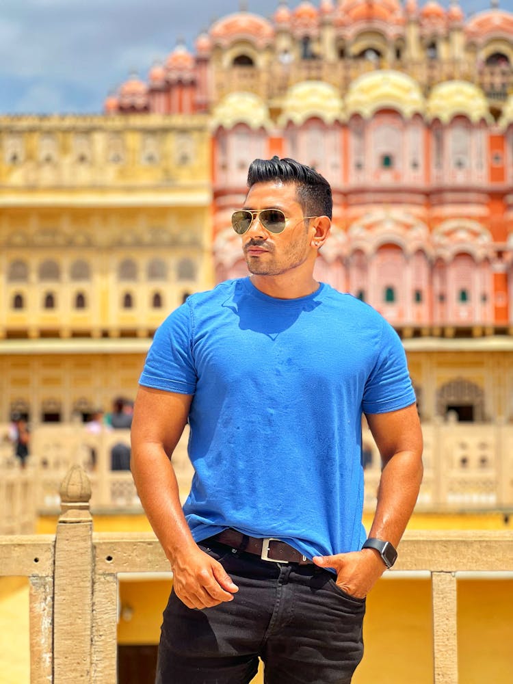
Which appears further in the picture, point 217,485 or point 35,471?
point 35,471

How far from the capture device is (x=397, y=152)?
71.4 ft

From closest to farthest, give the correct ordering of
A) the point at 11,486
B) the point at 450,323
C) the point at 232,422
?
the point at 232,422 < the point at 11,486 < the point at 450,323

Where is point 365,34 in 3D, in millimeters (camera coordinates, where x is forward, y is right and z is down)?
(23484, 2839, -8002)

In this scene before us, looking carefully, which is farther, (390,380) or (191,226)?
(191,226)

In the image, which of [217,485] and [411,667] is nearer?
[217,485]

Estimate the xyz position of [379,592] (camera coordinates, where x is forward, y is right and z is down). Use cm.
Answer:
(637, 87, 177)

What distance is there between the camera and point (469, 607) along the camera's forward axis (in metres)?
5.98

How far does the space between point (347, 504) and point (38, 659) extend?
1.31 meters

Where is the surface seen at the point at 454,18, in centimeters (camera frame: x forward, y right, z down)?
(2459, 540, -883)

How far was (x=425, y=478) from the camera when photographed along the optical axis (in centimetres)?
1188

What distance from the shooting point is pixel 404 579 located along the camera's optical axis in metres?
6.34

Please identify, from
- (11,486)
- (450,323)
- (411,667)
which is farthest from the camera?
(450,323)

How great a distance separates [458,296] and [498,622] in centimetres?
1653

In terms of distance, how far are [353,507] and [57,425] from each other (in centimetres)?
1672

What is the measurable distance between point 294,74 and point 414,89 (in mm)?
3073

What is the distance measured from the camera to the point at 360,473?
2.45 metres

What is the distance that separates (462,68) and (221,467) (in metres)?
22.4

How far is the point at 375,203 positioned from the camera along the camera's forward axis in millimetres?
21578

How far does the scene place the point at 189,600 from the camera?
2250mm

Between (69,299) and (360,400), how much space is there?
19575mm

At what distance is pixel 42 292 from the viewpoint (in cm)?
2145

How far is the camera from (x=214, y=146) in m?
22.0
